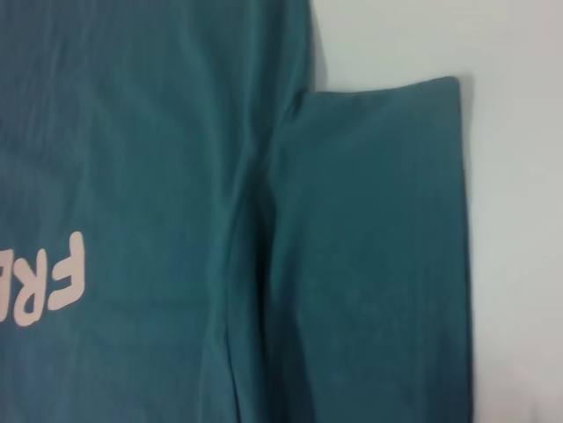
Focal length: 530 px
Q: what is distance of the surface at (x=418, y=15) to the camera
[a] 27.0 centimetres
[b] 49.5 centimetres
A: a
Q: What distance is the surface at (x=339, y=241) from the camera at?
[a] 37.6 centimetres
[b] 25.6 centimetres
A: b
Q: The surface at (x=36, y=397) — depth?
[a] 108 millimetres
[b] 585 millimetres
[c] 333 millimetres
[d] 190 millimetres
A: c
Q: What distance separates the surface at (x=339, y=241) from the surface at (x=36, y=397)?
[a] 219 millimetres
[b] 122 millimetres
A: a
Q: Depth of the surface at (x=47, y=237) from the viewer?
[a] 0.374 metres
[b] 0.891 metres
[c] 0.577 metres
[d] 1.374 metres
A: a
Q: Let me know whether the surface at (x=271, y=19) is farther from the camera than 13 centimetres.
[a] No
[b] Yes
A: b
